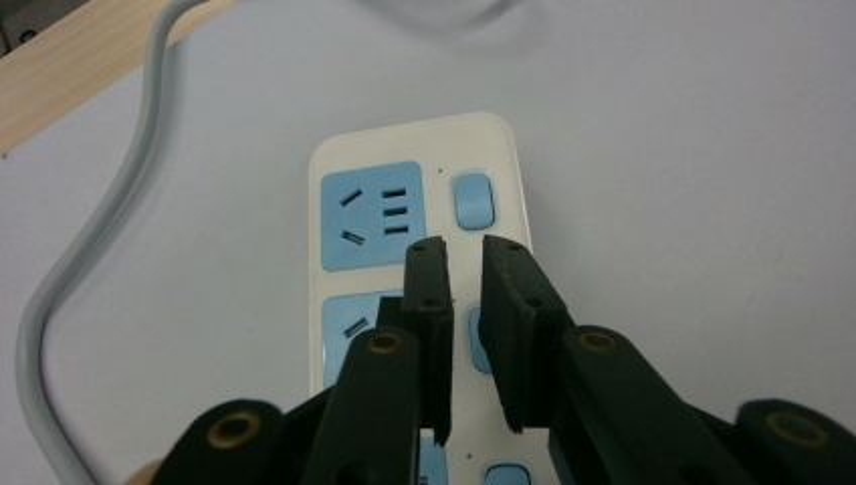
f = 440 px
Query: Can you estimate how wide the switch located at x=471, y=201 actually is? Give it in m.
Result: I'd estimate 0.012 m.
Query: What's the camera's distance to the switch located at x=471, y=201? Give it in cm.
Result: Somewhere near 13.6 cm.
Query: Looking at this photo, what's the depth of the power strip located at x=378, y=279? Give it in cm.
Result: Roughly 13.5 cm from the viewpoint.
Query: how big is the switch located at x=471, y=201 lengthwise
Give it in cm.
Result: around 1.8 cm
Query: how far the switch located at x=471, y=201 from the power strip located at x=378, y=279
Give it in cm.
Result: They're about 3.8 cm apart.
